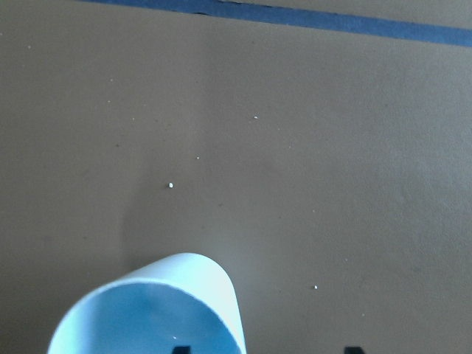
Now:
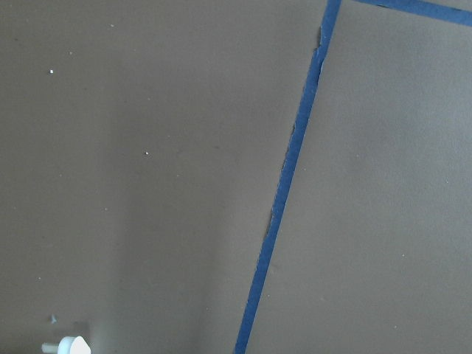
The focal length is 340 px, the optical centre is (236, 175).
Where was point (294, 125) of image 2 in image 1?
out of view
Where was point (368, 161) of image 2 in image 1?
out of view
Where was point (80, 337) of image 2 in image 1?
out of view
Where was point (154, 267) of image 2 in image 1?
out of view
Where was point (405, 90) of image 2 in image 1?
out of view
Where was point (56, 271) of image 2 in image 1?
out of view
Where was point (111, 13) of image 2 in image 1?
[251, 104]
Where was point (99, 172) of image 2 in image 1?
[244, 320]
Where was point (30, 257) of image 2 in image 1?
out of view
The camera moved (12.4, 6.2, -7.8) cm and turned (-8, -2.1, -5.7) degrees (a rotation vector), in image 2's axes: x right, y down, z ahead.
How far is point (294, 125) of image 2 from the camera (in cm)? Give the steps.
In image 1: out of view, so can't triangulate
Depth ≈ 27.5 cm
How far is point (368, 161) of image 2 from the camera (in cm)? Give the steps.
In image 1: out of view, so can't triangulate
Depth ≈ 27.3 cm
